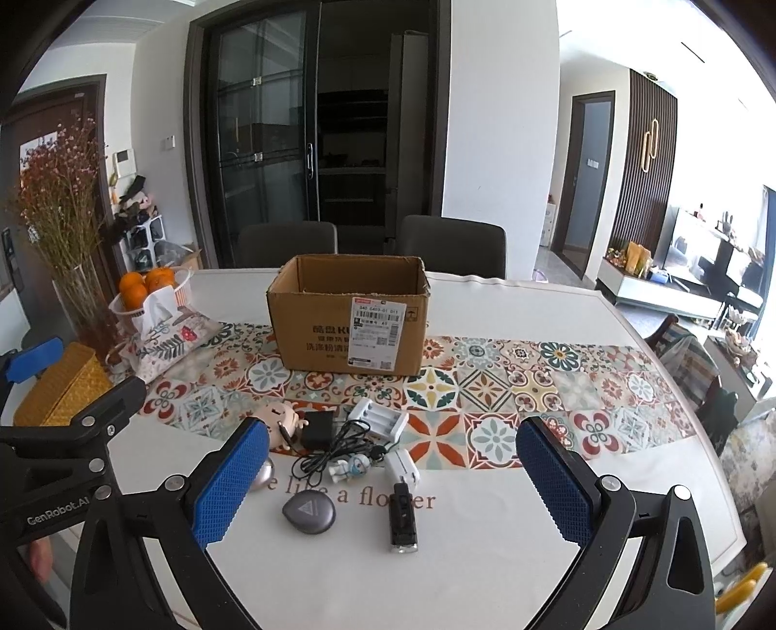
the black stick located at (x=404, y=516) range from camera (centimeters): 27.1
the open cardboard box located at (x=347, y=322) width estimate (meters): 0.236
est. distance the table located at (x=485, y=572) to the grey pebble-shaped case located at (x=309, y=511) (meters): 0.207
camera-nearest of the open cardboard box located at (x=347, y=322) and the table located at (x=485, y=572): table
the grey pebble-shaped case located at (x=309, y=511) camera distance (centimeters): 27.5
